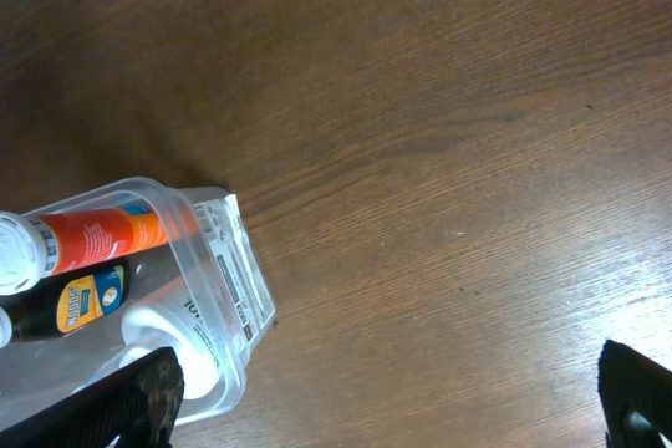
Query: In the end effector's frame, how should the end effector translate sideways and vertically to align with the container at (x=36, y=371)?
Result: 0.285 meters left, then 0.182 meters down
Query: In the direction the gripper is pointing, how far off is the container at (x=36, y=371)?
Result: 0.180 meters
